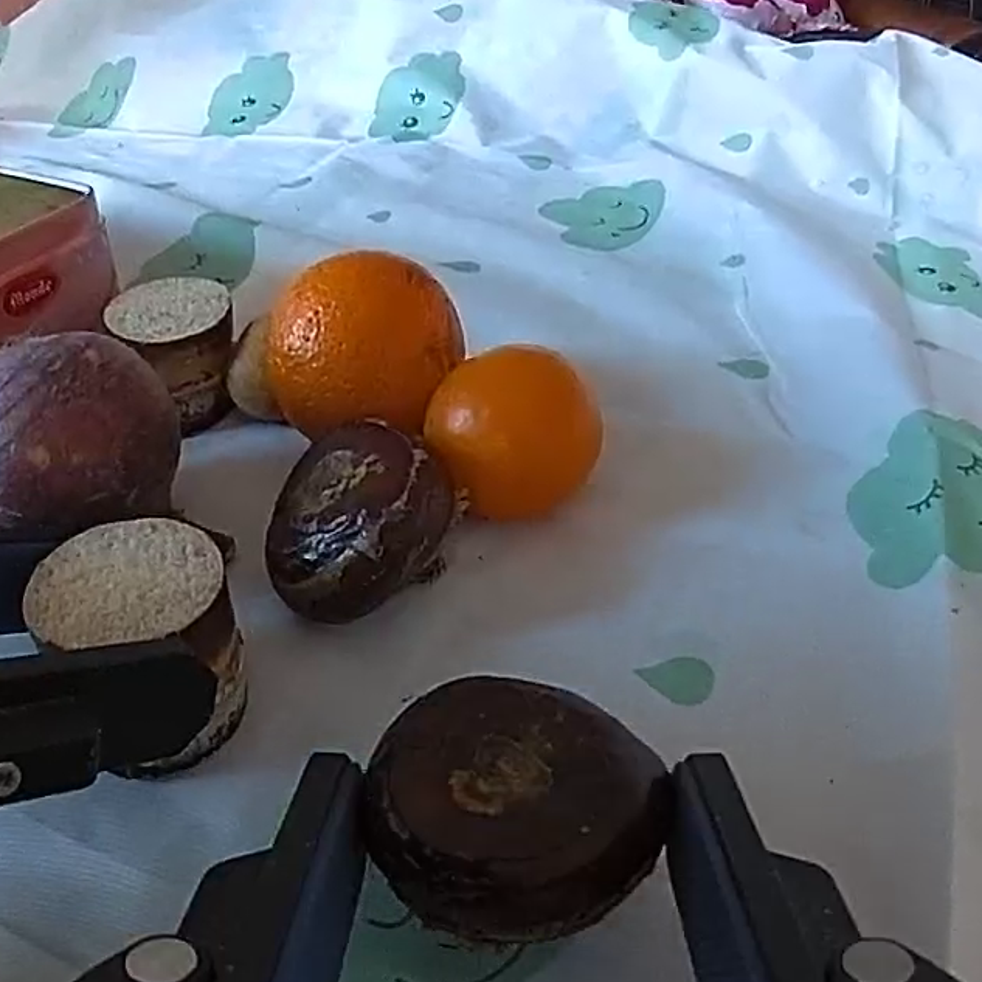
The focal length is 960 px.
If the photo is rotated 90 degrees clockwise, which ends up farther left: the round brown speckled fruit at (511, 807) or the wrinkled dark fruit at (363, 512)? the round brown speckled fruit
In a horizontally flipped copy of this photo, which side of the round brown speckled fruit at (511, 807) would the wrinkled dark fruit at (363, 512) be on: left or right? right
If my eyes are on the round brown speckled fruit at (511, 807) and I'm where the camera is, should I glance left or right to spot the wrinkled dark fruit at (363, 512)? left
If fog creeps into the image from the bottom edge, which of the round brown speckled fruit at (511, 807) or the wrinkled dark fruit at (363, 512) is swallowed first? the round brown speckled fruit
